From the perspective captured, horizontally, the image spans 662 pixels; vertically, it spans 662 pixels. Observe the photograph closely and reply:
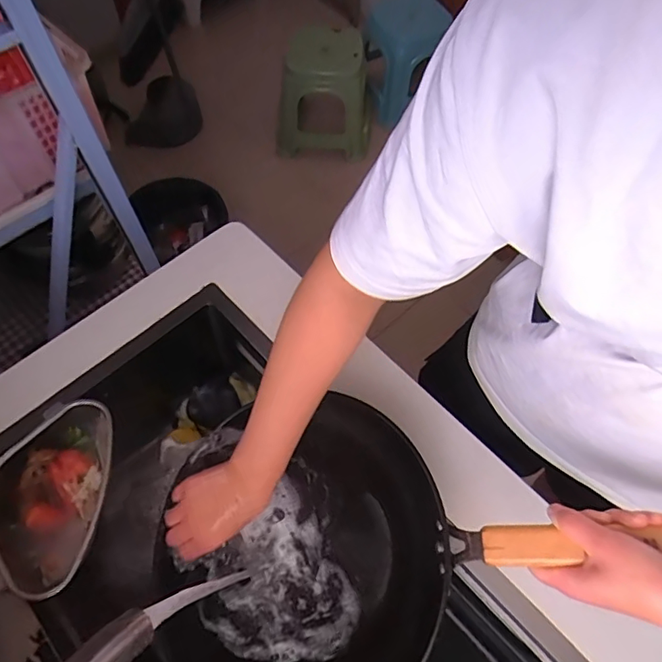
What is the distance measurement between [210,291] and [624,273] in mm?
543

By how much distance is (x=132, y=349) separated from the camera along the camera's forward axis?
2.151 feet

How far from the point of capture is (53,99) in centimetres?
71.8

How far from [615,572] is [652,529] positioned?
0.046 metres

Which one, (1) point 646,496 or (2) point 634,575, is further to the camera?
(1) point 646,496

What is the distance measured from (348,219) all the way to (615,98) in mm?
210

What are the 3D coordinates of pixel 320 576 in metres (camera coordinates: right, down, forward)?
(-0.012, 0.273, 0.561)

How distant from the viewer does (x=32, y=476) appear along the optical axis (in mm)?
610

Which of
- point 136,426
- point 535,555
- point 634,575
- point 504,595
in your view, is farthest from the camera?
point 136,426

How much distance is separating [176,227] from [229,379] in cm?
78.6

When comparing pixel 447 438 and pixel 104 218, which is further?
pixel 104 218

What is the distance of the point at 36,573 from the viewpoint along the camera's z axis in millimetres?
574

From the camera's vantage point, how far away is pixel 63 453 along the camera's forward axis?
621 millimetres

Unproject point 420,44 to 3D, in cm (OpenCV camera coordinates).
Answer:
(30.9, -99.4, 175.4)

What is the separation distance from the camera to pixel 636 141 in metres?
0.216

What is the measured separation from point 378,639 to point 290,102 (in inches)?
61.27

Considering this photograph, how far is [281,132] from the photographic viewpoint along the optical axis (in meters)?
1.690

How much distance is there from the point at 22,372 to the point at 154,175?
149.8cm

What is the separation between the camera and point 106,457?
0.593 meters

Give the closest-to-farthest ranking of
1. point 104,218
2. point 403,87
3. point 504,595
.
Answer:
point 504,595 → point 104,218 → point 403,87

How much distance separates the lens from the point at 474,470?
0.610m

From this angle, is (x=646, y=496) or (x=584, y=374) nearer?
(x=584, y=374)

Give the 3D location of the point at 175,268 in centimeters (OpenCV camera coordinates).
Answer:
(-21.8, -8.8, 70.8)
